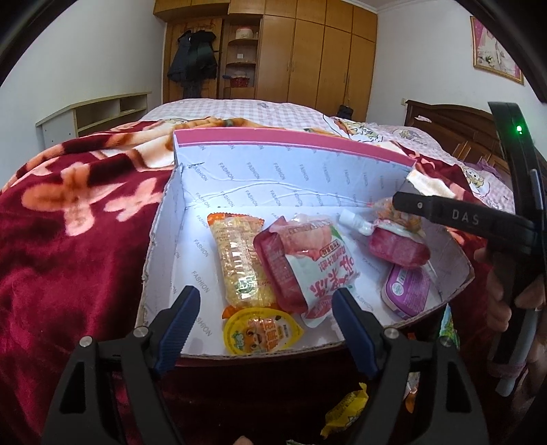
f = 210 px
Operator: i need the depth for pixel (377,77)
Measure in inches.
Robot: Around 77.1in.
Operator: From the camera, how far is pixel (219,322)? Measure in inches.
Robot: Roughly 5.2in.
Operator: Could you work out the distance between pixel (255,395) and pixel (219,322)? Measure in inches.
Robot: It comes to 2.2in.
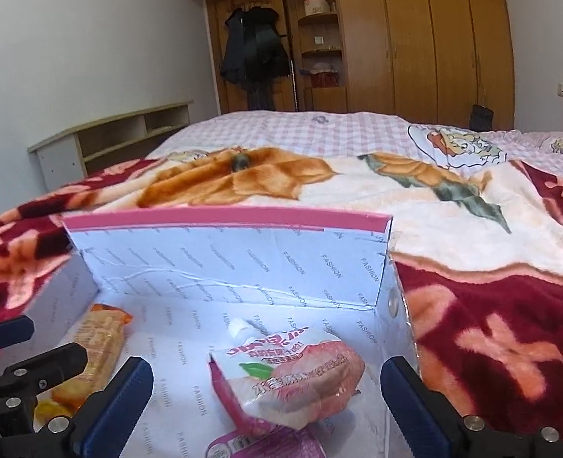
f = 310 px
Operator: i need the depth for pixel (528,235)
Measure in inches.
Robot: Around 13.5in.
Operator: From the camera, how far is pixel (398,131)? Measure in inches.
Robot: Roughly 30.6in.
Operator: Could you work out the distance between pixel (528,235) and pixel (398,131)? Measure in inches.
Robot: It comes to 20.2in.
